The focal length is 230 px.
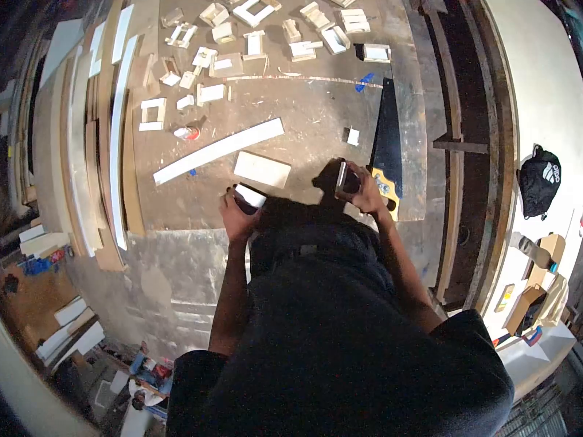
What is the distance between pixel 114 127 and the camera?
560mm

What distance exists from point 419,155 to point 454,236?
0.90 m

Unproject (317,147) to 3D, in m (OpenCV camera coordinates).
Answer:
(0.069, -0.192, 0.589)

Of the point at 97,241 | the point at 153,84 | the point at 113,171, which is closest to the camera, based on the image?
the point at 153,84

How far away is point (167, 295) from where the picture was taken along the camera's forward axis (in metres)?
1.63

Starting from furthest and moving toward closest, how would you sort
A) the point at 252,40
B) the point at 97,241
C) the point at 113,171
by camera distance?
the point at 97,241 > the point at 113,171 > the point at 252,40

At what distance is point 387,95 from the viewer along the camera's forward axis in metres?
0.51

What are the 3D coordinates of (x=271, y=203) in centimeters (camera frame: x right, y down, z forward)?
(-5.5, -4.1, 63.3)

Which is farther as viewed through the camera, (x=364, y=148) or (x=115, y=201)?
(x=115, y=201)

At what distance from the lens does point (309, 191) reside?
628mm

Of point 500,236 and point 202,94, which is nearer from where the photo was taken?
point 202,94

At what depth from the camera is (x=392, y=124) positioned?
1.752ft

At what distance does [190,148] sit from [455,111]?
1.30m

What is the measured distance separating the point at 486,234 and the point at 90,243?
1.79m

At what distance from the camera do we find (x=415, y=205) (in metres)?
0.60

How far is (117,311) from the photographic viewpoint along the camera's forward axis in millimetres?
1649

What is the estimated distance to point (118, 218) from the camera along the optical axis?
2.198ft

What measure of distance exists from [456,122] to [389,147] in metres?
0.82

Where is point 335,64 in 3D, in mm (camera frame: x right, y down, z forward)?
(117, -424, 506)

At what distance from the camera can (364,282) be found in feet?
1.27

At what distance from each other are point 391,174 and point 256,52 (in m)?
0.52

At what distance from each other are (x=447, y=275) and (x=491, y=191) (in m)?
0.75
